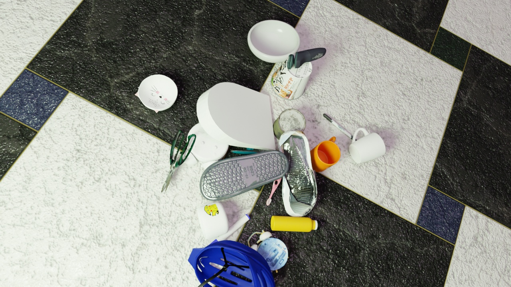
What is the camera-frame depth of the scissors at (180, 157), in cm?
107.5
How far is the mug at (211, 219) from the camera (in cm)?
103.3
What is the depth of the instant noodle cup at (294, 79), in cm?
119.4
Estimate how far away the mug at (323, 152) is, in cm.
115.0
